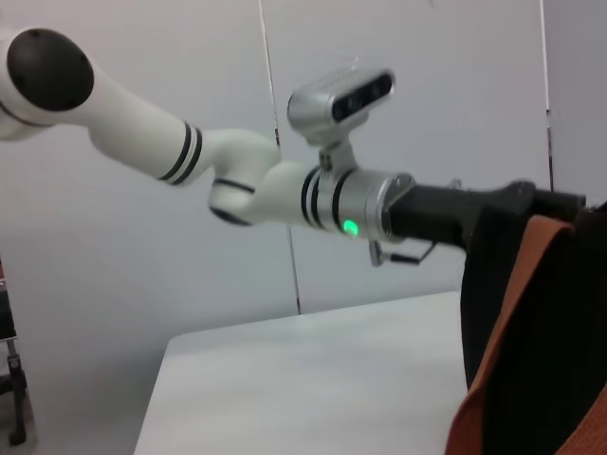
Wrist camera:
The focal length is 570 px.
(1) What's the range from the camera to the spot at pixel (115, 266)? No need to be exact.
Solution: 80 centimeters
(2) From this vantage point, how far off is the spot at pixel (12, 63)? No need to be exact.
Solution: 40 centimeters
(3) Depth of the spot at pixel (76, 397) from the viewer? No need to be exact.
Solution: 81 centimeters
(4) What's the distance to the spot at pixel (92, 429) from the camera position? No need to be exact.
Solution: 83 centimeters
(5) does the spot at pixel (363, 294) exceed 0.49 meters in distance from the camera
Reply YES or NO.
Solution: YES
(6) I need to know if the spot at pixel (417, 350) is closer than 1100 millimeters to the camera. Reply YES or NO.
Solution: YES
